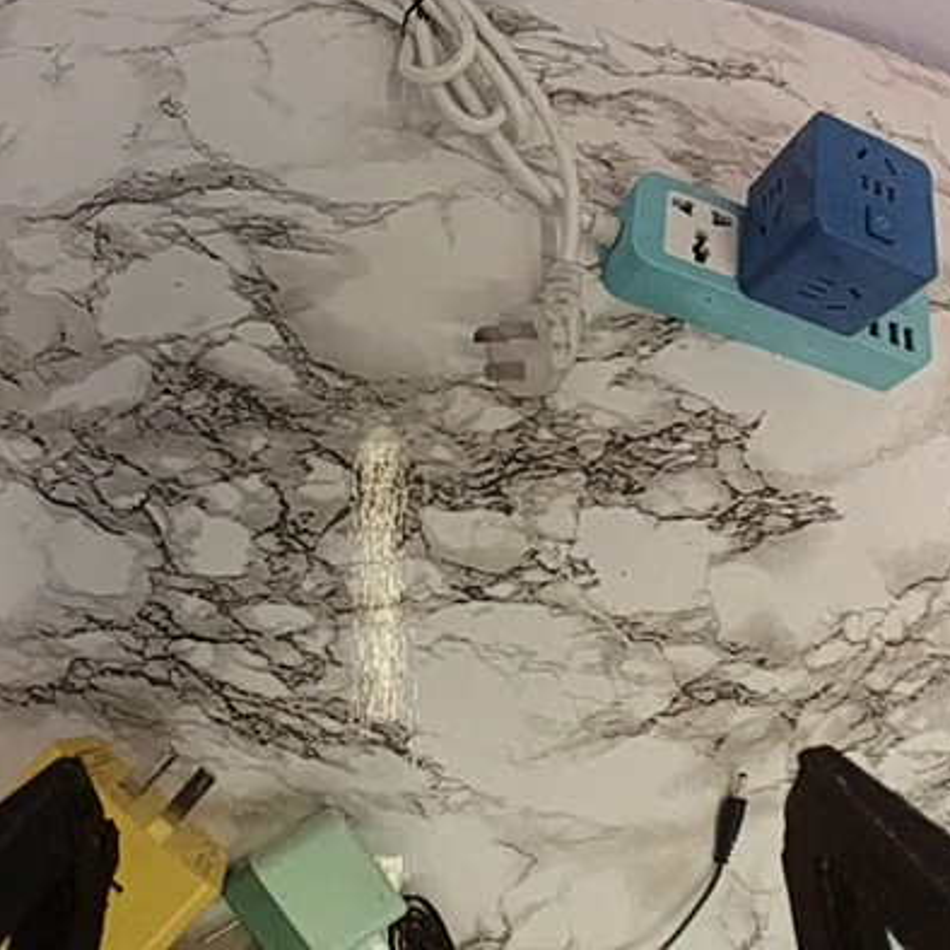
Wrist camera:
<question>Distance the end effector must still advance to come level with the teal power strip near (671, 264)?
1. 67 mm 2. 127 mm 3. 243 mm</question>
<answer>3. 243 mm</answer>
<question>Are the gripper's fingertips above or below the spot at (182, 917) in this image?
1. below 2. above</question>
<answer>2. above</answer>
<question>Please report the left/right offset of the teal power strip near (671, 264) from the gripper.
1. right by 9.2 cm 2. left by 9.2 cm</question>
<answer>1. right by 9.2 cm</answer>
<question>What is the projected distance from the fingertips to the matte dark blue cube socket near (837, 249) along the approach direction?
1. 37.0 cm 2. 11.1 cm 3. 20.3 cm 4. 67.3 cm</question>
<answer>3. 20.3 cm</answer>
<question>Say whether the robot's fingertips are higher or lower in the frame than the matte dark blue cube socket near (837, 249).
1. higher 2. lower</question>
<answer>2. lower</answer>
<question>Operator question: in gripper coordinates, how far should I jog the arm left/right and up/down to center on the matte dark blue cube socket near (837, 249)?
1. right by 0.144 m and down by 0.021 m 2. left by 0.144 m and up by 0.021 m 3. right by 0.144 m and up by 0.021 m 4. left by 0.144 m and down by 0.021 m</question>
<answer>3. right by 0.144 m and up by 0.021 m</answer>
